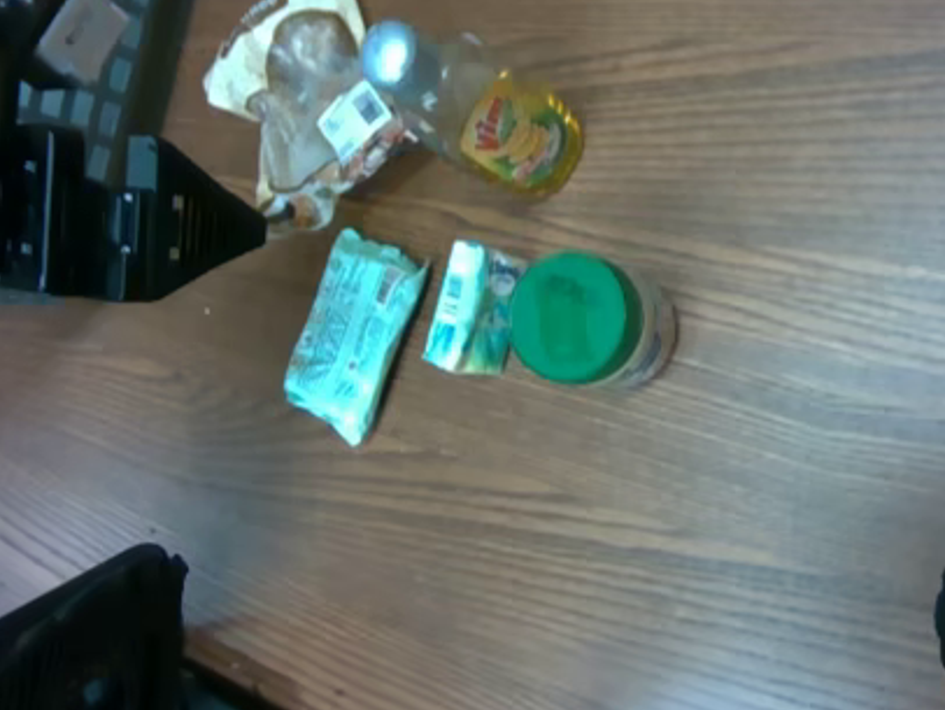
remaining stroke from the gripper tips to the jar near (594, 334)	25.6 centimetres
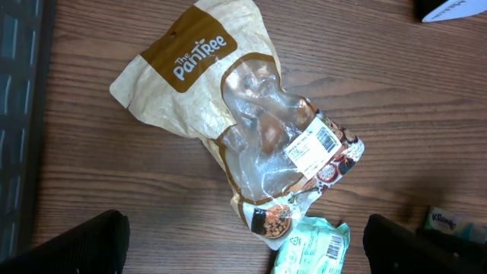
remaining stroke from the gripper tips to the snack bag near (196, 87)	12.6 centimetres
